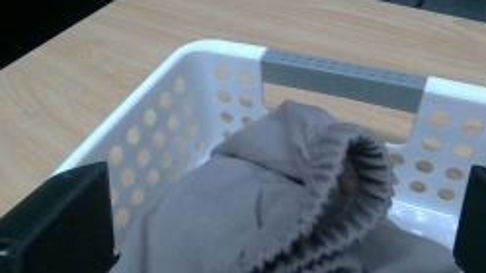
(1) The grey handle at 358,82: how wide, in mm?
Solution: 15 mm
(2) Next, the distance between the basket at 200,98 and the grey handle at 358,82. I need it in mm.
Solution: 90 mm
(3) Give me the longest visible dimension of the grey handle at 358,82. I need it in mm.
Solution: 77 mm
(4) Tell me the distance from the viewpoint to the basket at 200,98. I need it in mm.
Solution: 243 mm
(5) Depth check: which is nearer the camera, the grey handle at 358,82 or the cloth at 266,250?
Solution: The cloth
